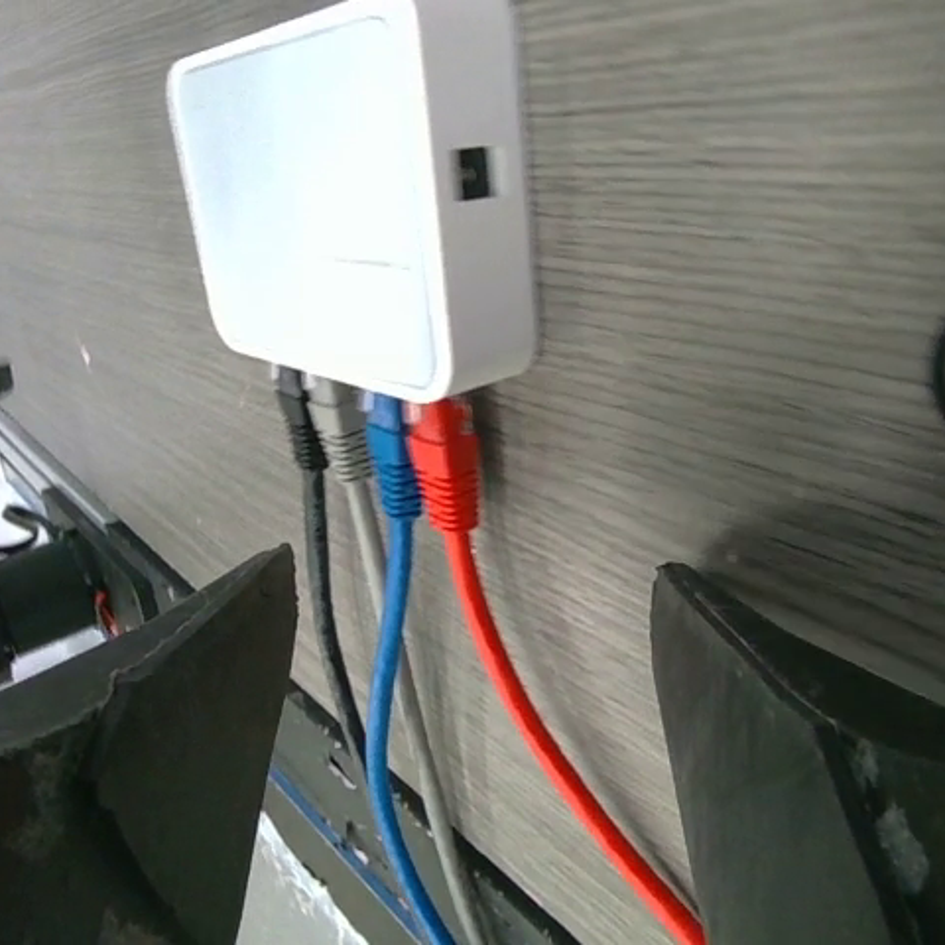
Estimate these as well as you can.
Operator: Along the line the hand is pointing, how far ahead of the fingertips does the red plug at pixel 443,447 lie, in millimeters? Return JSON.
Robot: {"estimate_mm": 34}
